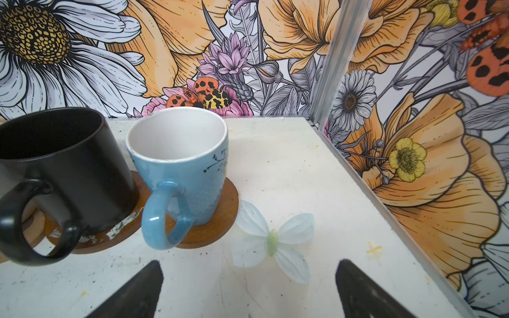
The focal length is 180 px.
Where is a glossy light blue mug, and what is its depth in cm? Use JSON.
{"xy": [181, 170], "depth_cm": 13.0}
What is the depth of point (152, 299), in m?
0.08
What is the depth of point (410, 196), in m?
0.29
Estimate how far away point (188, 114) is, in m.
0.18
